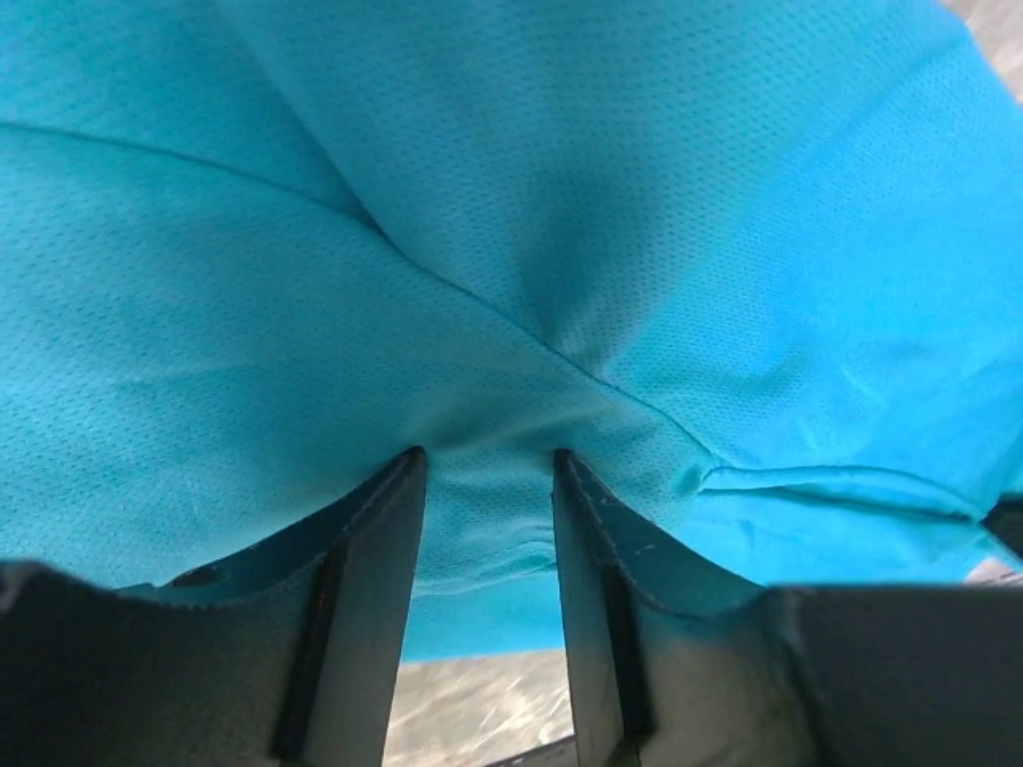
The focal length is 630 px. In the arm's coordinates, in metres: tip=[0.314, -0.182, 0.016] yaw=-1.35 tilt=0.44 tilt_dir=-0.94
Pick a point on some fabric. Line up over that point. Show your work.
Fabric: at (694, 243)
Where the gripper would land: (477, 449)
Gap right in the picture: about 0.049 m
Gap up in the picture: about 0.048 m
Picture right, in the arm's axes = (cos(yaw), sin(yaw)) = (cos(-1.35), sin(-1.35)) = (0.219, -0.976)
Picture up, in the arm's axes = (-sin(yaw), cos(yaw)) = (0.976, 0.219)
Move = gap right * picture right + gap up * picture up = 0.049 * (0.219, -0.976) + 0.048 * (0.976, 0.219) = (0.058, -0.037) m
Target = tip + move = (0.314, -0.182) + (0.058, -0.037) = (0.372, -0.219) m
Length of the move = sqrt(0.058^2 + (-0.037)^2) = 0.069 m
Lined up before the move (within 0.02 m)? 0.069 >= 0.02, so no
